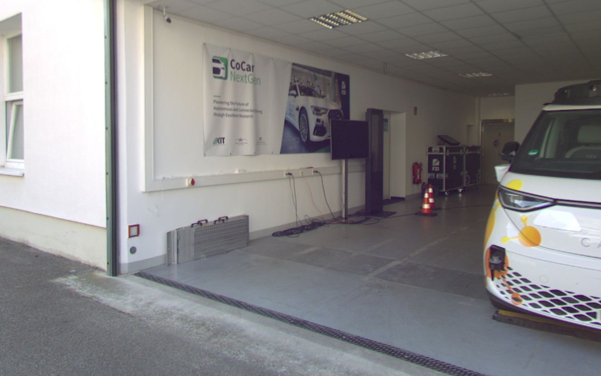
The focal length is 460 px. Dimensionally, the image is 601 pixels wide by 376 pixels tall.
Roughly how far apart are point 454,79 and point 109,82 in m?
8.80

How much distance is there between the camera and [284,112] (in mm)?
7374

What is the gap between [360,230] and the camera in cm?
823

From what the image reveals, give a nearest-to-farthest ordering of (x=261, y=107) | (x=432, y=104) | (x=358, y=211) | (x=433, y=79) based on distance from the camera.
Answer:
1. (x=261, y=107)
2. (x=358, y=211)
3. (x=433, y=79)
4. (x=432, y=104)

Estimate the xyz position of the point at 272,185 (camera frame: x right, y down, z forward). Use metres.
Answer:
(-0.45, -0.03, 7.25)

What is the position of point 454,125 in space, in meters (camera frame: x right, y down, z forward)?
(4.67, -1.86, 14.48)

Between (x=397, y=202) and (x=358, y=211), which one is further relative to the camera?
(x=397, y=202)

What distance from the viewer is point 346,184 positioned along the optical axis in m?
8.71

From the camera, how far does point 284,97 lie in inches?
290

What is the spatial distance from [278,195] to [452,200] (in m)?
6.61

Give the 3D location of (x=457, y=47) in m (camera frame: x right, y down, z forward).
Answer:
(2.57, -2.24, 7.71)

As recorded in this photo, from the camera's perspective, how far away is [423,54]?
26.9ft

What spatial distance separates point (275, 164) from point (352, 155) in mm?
1944

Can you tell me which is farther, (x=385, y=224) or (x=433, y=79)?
(x=433, y=79)

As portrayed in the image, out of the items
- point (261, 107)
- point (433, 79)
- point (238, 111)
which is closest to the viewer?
point (238, 111)

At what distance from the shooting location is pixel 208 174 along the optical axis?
611 cm

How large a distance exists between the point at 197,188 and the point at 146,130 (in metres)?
1.04

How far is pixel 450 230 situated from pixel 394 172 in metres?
3.73

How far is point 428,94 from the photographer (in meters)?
12.7

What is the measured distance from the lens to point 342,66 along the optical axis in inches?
349

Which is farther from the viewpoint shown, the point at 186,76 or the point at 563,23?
the point at 563,23

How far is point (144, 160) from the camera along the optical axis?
17.2ft

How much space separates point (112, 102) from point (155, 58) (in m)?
0.76
